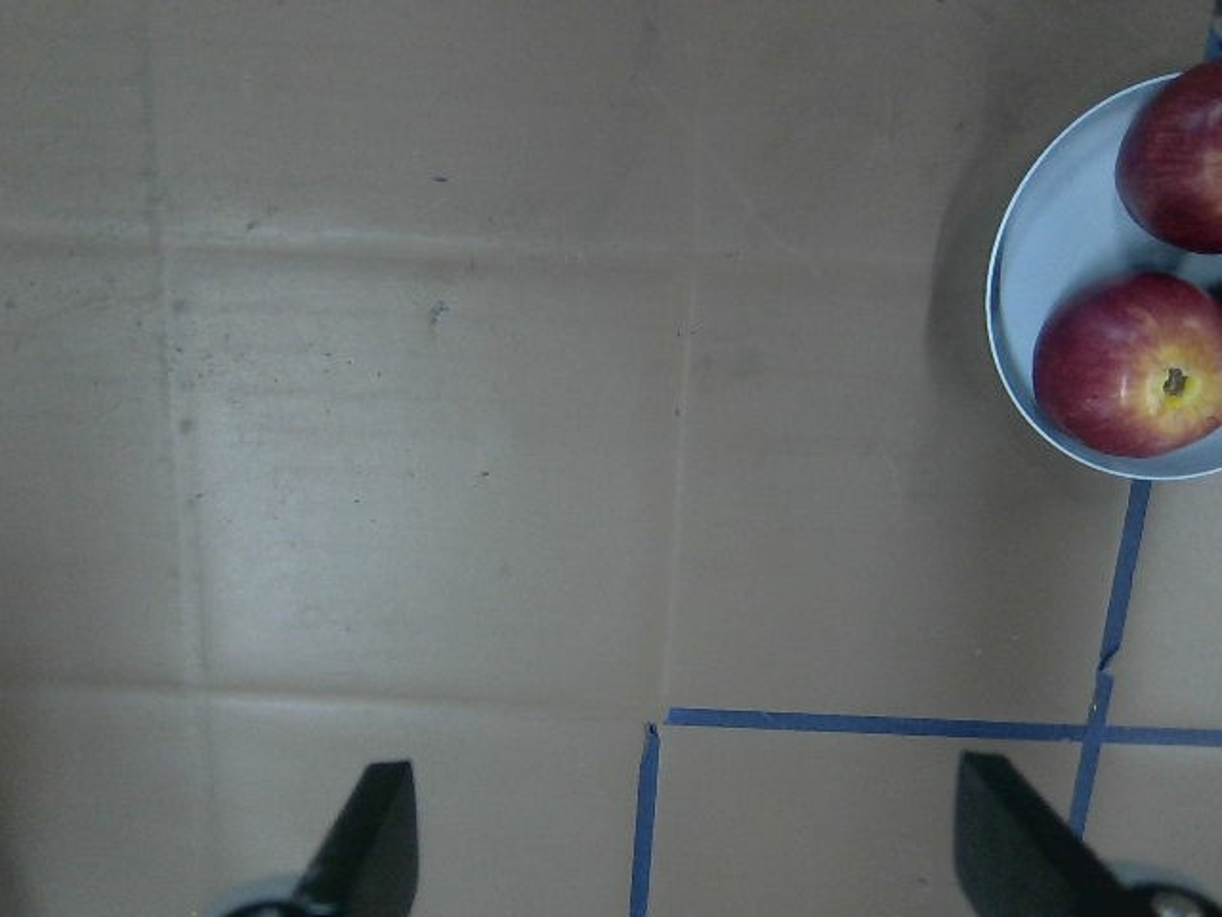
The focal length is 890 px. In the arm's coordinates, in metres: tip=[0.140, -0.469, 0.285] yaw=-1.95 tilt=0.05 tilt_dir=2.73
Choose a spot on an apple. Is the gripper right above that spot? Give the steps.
Apple: pixel (1127, 371)
Spot straight below the gripper: (644, 487)
Error right in the image ≈ 0.195 m
Error up in the image ≈ 0.056 m
Image right, in the arm's axes = (cos(yaw), sin(yaw)) = (cos(-1.95), sin(-1.95)) = (-0.370, -0.929)
Image up, in the arm's axes = (-sin(yaw), cos(yaw)) = (0.929, -0.370)
Move = error right · image right + error up · image up = 0.195 · (-0.370, -0.929) + 0.056 · (0.929, -0.370) = (-0.020, -0.202) m
New position = tip + move = (0.140, -0.469) + (-0.020, -0.202) = (0.120, -0.671) m
Length of the move = √((-0.020)² + (-0.202)²) = 0.203 m
Lined up (within 0.02 m)? 0.203 ≥ 0.02, so no
